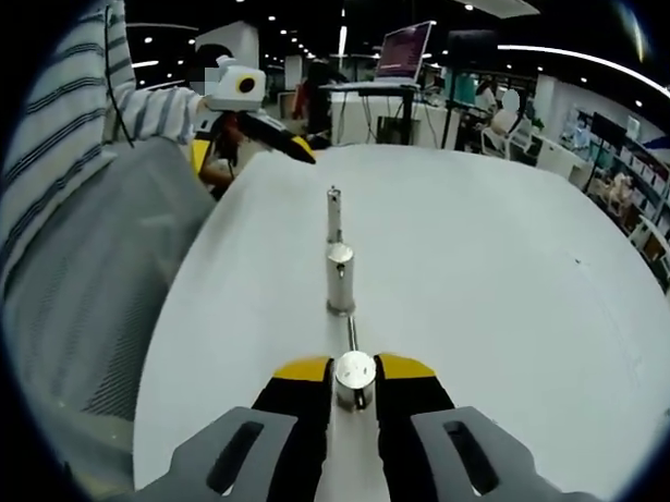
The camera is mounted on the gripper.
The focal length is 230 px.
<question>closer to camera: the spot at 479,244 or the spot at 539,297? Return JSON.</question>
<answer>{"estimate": "spot at 539,297"}</answer>
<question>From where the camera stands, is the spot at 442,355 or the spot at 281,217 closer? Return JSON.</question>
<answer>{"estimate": "spot at 442,355"}</answer>
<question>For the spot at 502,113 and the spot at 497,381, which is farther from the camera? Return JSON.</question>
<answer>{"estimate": "spot at 502,113"}</answer>
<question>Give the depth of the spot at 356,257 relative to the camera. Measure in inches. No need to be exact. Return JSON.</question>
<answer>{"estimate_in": 10}</answer>
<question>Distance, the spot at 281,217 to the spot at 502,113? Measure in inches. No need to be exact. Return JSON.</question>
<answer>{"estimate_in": 96}</answer>
